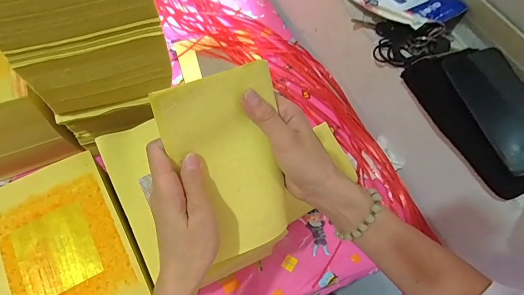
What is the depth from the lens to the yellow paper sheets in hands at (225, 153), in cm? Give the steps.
Opposite edges: (207, 76), (260, 246)
Real span across the view ≈ 16.2 cm
Span in pixels = sqrt((260 - 207)^2 + (246 - 76)^2) = 178 px
Focal length ≈ 320 px
Distance = focal length * real span / span in pixels = 320 * 16.2 / 178 = 29.1 cm
